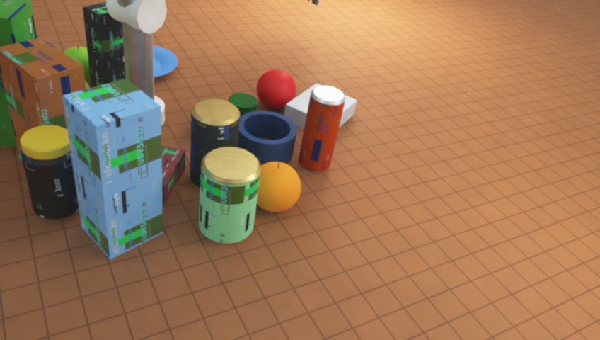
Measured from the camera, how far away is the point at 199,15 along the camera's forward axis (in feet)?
4.14

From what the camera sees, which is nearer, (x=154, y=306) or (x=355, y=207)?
(x=154, y=306)

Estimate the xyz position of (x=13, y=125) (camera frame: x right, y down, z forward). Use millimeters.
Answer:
(-396, -61, 706)

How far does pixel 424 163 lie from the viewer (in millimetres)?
895

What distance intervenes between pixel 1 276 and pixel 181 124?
38.2 cm

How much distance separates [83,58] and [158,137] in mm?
411

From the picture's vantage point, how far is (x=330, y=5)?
4.801ft

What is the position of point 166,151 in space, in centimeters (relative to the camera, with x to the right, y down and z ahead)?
(-19.6, -2.7, 75.0)

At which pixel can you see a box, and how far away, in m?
(116,163), 0.551 m

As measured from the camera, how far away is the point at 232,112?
70.1 cm

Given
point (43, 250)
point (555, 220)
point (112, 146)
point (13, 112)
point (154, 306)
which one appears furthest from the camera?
point (555, 220)

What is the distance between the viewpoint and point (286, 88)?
0.92m

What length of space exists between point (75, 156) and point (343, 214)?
0.37 metres

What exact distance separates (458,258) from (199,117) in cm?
40.7

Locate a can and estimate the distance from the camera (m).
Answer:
[321, 128], 0.769 m

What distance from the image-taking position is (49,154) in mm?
598

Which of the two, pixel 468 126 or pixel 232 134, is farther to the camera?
pixel 468 126

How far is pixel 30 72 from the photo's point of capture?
0.60 meters

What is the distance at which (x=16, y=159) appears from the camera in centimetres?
74.2
